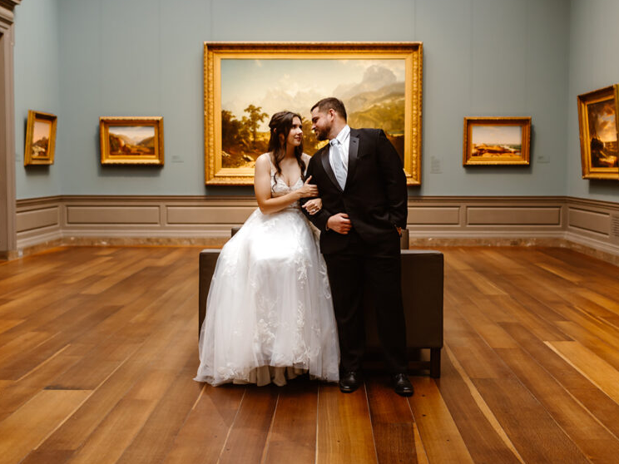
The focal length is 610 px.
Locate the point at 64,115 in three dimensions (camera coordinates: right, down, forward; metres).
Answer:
(-5.20, -2.48, 13.02)

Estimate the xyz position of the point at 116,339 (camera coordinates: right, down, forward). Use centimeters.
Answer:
(-188, 104, 603)

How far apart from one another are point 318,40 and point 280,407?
32.4ft

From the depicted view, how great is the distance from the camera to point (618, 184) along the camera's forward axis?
10585mm

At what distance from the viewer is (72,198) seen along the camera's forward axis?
518 inches

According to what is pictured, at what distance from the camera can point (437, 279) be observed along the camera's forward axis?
4.95 meters

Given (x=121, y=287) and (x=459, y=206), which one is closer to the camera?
(x=121, y=287)

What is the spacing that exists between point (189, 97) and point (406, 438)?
10429 millimetres

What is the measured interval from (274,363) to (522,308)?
387 centimetres

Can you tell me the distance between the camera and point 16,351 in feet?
18.4

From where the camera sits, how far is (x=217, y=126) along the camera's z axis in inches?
502

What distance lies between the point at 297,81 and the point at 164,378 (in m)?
8.92

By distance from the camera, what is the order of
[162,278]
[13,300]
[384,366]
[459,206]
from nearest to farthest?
[384,366], [13,300], [162,278], [459,206]

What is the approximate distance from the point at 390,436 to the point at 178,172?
1010cm

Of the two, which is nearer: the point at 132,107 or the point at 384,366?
the point at 384,366

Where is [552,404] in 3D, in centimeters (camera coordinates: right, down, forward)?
(171, 122, 435)

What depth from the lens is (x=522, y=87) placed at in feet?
41.7

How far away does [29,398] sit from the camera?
448cm

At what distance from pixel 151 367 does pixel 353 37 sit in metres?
9.38

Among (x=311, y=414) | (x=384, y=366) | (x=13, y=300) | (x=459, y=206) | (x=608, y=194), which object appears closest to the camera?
(x=311, y=414)

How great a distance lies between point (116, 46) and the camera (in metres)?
12.8

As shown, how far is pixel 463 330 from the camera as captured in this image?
20.9 ft
